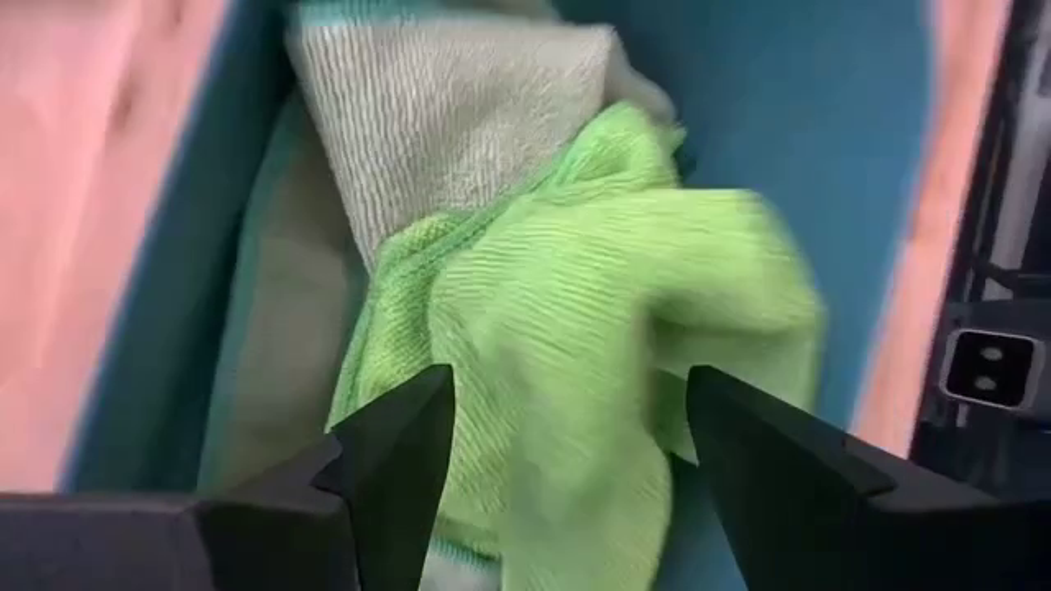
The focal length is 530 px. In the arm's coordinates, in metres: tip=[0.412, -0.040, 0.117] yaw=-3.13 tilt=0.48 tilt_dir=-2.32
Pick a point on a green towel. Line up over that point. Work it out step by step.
Green towel: pixel (618, 278)
Where the gripper would land: (542, 378)
Offset right in the image ≈ 0.016 m
Offset up in the image ≈ 0.024 m
Image right, in the arm's axes = (cos(yaw), sin(yaw)) = (cos(-3.13), sin(-3.13)) = (-1.000, -0.012)
Image up, in the arm's axes = (-sin(yaw), cos(yaw)) = (0.012, -1.000)
Move = offset right * image right + offset up * image up = 0.016 * (-1.000, -0.012) + 0.024 * (0.012, -1.000) = (-0.016, -0.024) m
New position = tip + move = (0.412, -0.040) + (-0.016, -0.024) = (0.396, -0.064) m
Length of the move = sqrt((-0.016)^2 + (-0.024)^2) = 0.029 m
Lined up before the move (within 0.02 m)? 0.029 >= 0.02, so no
